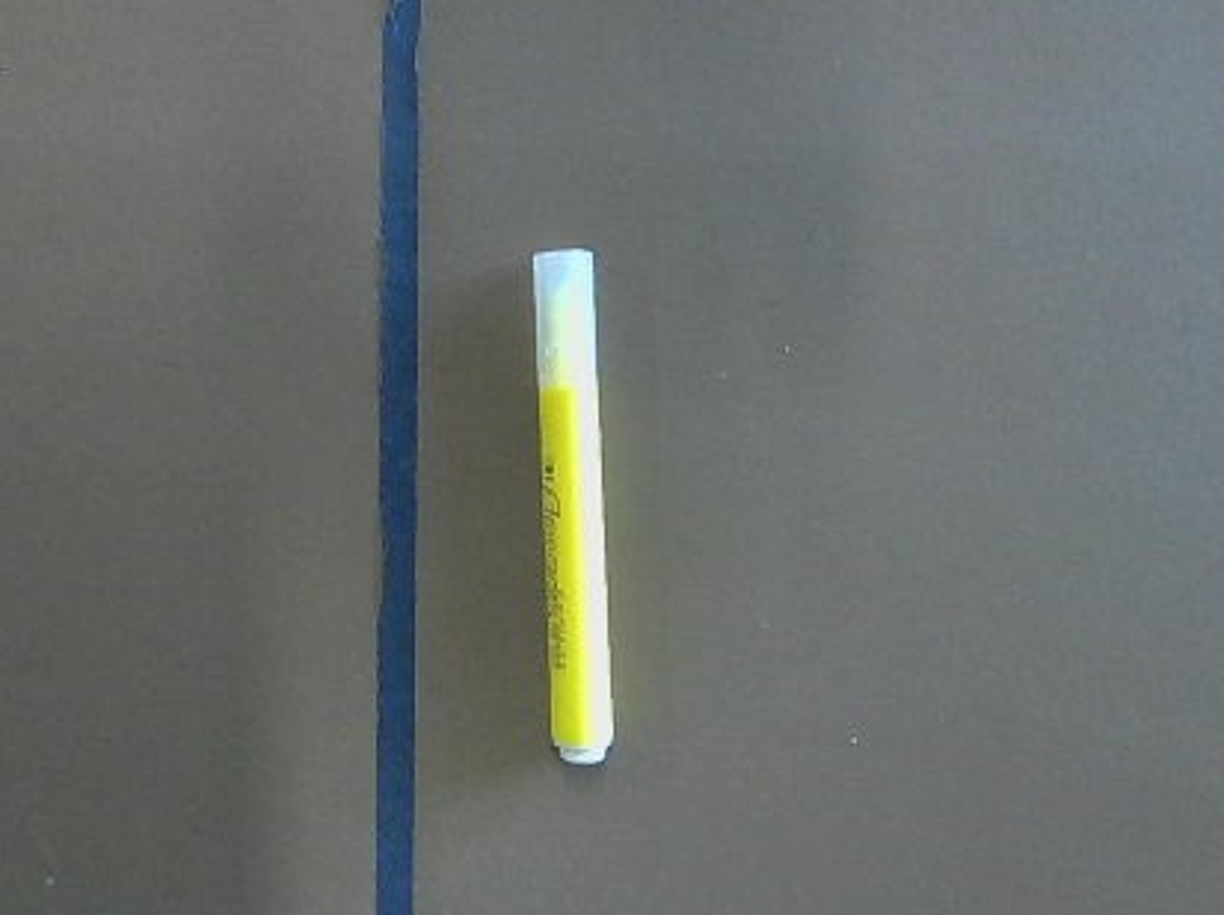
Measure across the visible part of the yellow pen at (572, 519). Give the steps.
Physical span ≈ 13.1 cm
Opposite edges: (562, 253), (583, 762)
Span in pixels = √((583 − 562)² + (762 − 253)²) = 509 px
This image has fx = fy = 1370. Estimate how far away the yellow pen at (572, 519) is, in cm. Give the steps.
Distance = focal length × physical span / span in pixels = 1370 × 13.1 / 509 = 35.3 cm
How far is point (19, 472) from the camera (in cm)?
37.0
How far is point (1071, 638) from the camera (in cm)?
36.1
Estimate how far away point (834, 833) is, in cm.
36.3
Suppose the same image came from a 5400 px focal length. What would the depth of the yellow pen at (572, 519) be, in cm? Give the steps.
Distance = focal length × physical span / span in pixels = 5400 × 13.1 / 509 = 139.0 cm
